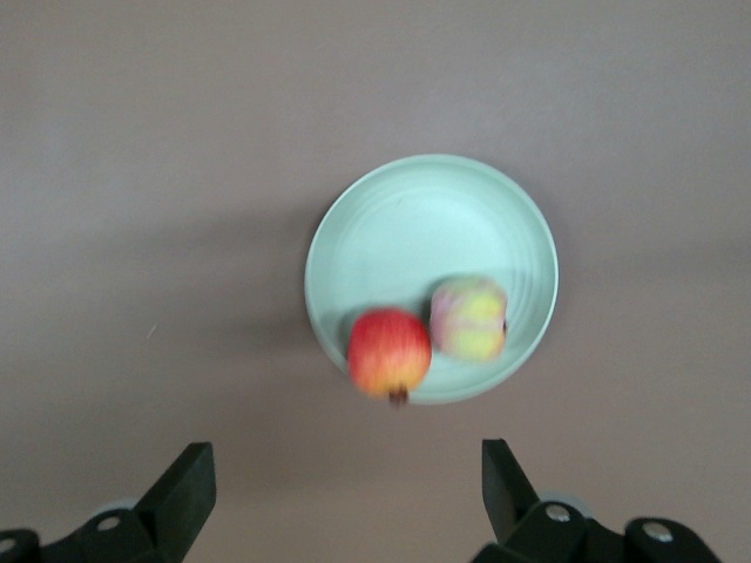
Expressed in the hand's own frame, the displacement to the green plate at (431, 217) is 6 cm right, 9 cm up and 26 cm forward.
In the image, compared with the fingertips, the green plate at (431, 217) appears higher.
